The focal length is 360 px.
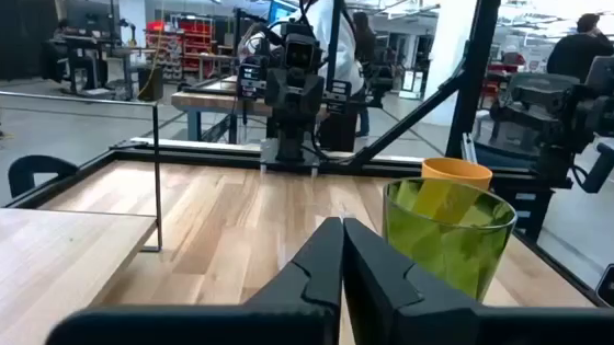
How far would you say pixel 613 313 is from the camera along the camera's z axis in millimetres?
35

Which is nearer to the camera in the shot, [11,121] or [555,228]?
[555,228]

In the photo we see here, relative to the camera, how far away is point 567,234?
2.676 m

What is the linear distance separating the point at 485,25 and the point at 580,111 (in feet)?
0.998

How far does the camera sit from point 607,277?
396mm

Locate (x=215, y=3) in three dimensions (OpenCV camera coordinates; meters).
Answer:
(-1.208, -2.234, 4.710)

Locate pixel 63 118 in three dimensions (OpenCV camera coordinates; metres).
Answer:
(-3.038, -0.670, 4.458)

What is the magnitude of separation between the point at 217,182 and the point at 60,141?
3.702 meters

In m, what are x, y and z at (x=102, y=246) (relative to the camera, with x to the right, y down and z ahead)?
(-0.209, 0.076, 0.366)

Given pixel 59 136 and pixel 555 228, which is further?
pixel 59 136

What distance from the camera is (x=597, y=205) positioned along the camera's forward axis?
329.3cm

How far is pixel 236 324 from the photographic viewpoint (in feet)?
0.114

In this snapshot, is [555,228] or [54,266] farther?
[555,228]

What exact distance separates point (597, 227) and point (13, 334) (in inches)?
144.97

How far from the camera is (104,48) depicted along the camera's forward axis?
471.9 cm

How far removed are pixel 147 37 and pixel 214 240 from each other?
5.167 meters

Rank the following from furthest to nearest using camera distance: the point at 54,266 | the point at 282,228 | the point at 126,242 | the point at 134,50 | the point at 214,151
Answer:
the point at 134,50
the point at 214,151
the point at 282,228
the point at 126,242
the point at 54,266

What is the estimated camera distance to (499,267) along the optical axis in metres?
0.472

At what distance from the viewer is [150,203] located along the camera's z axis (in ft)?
1.891

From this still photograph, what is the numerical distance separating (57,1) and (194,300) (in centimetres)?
559.5

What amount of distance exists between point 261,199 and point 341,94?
0.228m

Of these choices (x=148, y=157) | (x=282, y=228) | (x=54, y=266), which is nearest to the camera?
(x=54, y=266)

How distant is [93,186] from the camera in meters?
0.620
